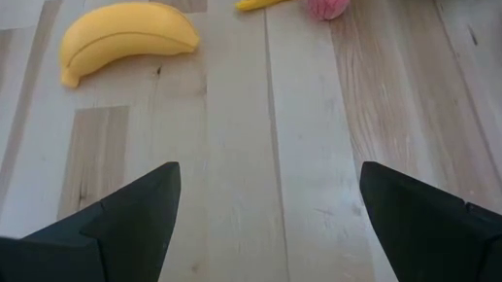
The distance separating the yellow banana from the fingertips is 14.2 cm.
